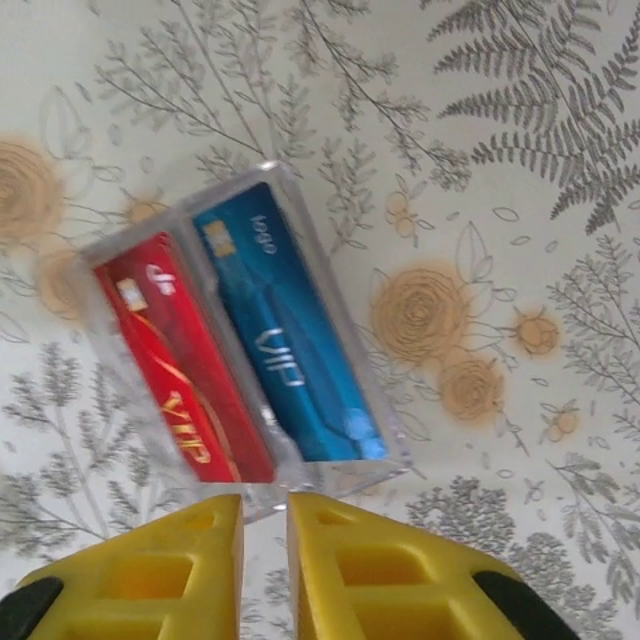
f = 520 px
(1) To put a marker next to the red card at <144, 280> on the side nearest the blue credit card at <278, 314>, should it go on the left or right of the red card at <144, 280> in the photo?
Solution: right
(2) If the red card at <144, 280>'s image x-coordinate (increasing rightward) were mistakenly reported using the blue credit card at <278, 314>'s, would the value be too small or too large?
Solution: too large
